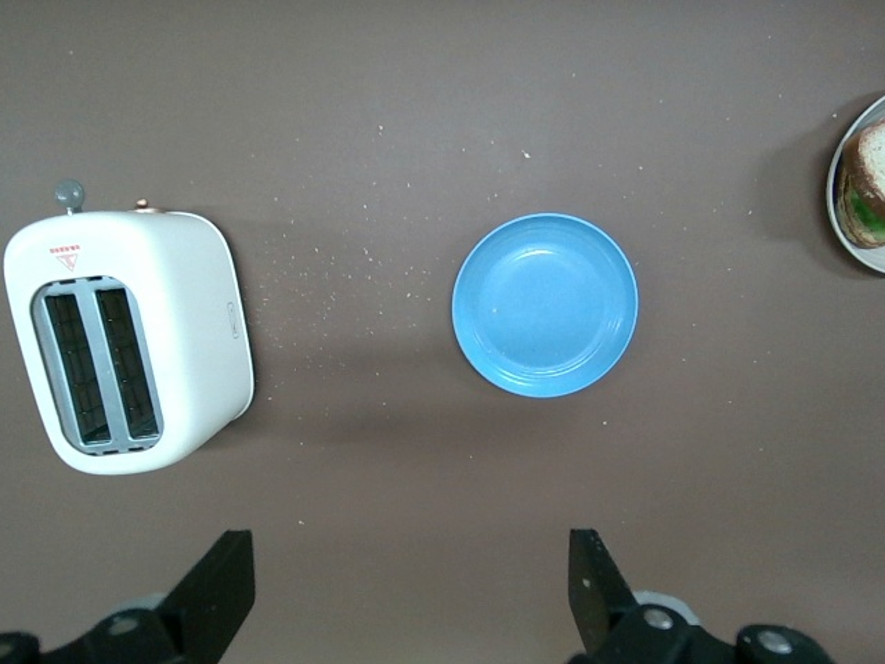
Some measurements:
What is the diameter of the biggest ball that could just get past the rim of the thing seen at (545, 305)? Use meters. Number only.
0.186
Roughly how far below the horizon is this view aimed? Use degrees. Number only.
80
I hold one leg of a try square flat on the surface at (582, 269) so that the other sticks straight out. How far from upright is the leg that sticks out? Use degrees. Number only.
6
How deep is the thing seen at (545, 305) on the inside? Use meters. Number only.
0.017
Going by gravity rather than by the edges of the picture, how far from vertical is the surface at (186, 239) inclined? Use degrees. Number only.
0
